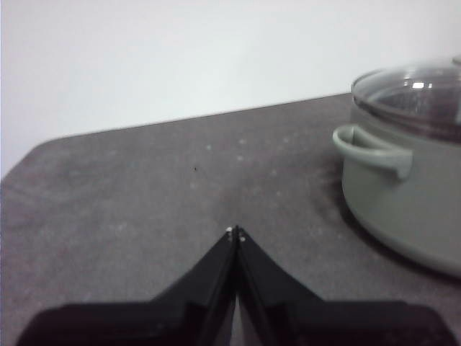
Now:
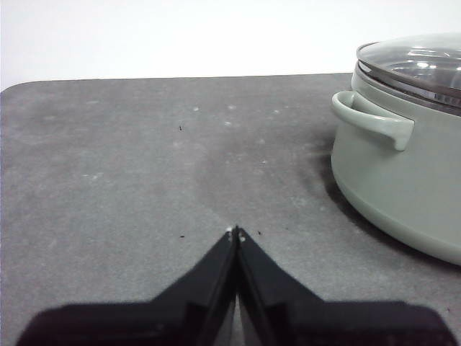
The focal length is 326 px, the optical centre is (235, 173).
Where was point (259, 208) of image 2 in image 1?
[277, 243]
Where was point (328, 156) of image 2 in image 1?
[339, 182]
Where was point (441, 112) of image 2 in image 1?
[437, 143]
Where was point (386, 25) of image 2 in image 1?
[384, 43]
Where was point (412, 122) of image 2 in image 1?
[411, 154]
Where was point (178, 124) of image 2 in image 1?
[193, 165]
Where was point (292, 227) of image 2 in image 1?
[311, 259]
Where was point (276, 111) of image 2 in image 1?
[285, 140]
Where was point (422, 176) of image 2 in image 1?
[429, 202]
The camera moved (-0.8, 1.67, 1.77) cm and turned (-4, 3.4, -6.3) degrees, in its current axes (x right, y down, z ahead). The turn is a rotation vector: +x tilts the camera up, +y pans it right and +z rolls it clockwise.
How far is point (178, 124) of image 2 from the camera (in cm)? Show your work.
In image 1: (193, 165)
Lens distortion: small
With the camera's turn undone = (193, 165) rotated by (4, -3.4, 6.3) degrees = (175, 136)
Shift in y = 136 − 124 = 12 px
Pixels from centre = 136 − 173 = -37 px
Depth = (focal length × move down − pixels from centre × move ahead) ÷ shift = (326 × 1.67 − (-37) × 1.77) ÷ 12 = (544.42 − (-65.49)) ÷ 12 = 609.91 ÷ 12 = 50.8 cm
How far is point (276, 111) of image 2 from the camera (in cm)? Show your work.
In image 1: (285, 140)
Lens distortion: small
With the camera's turn undone = (285, 140) rotated by (4, -3.4, 6.3) degrees = (270, 122)
Shift in y = 122 − 111 = 11 px
Pixels from centre = 122 − 173 = -51 px
Depth = (focal length × move down − pixels from centre × move ahead) ÷ shift = (326 × 1.67 − (-51) × 1.77) ÷ 11 = (544.42 − (-90.27)) ÷ 11 = 634.69 ÷ 11 = 57.7 cm
